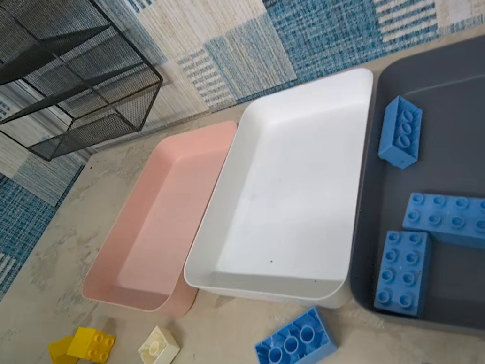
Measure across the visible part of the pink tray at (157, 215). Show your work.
True size ≈ 27.0 cm
Opposite edges: (135, 308), (178, 134)
Size in the image = √((178 − 135)² + (308 − 134)²) = 179 px
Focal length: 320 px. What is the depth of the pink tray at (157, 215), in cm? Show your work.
Depth = focal length × true size ÷ size in the image = 320 × 27.0 ÷ 179 = 48.3 cm
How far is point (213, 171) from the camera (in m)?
0.494
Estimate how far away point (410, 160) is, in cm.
30.7
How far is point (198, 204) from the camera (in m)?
0.467
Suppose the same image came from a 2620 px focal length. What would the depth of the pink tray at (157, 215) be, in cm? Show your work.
Depth = focal length × true size ÷ size in the image = 2620 × 27.0 ÷ 179 = 395.2 cm
